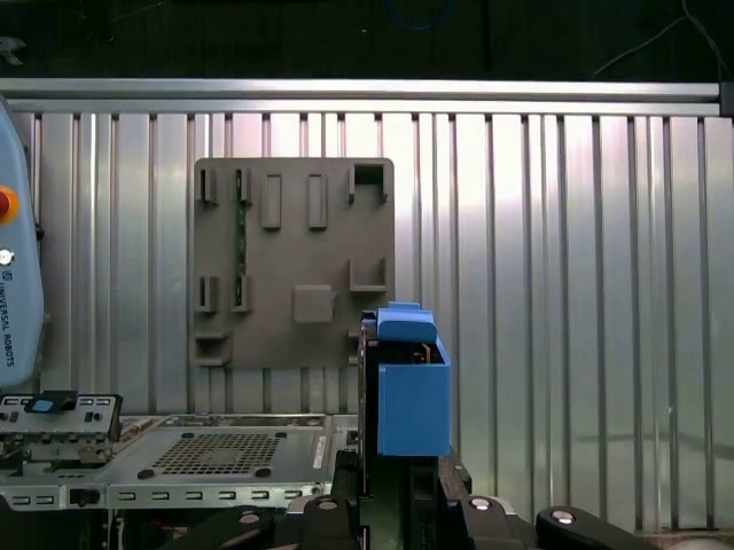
Question: Let me check the distance from the disk @ (412, 395) to pixel (614, 369).
A. 21.2 centimeters
B. 9.9 centimeters
C. 45.3 centimeters
Answer: C

Question: Is the disk @ (412, 395) farther from the camera than pixel (404, 20)?
A. Yes
B. No
Answer: B

Question: Need depth of pixel (125, 166) from the camera.
A. 24.4 centimeters
B. 47.0 centimeters
Answer: B

Question: At what distance from the camera does pixel (614, 369) appear?
A. 48.8 centimeters
B. 24.9 centimeters
C. 95.6 centimeters
D. 12.7 centimeters
Answer: A

Question: Straight-line distance, pixel (44, 283) to pixel (645, 493)?
A. 67.7 centimeters
B. 192.9 centimeters
C. 114.3 centimeters
Answer: A

Question: what depth is pixel (645, 493) at
A. 33.6 centimeters
B. 70.7 centimeters
C. 102.6 centimeters
D. 48.7 centimeters
Answer: D

Question: How far back from the lens is pixel (44, 283)?
A. 72.9 centimeters
B. 46.5 centimeters
Answer: B

